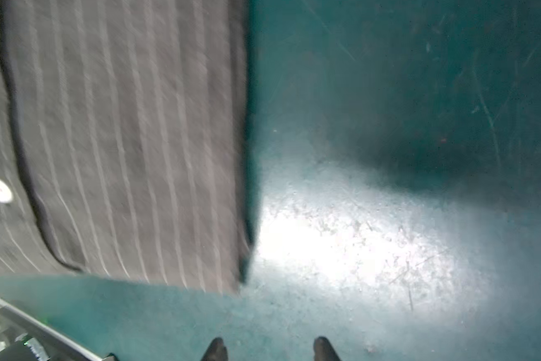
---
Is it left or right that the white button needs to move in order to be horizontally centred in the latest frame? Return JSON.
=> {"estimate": "right"}
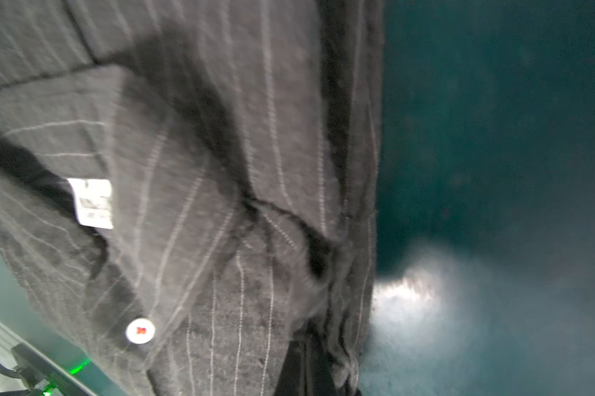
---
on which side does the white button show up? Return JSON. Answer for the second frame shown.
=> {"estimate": "left"}
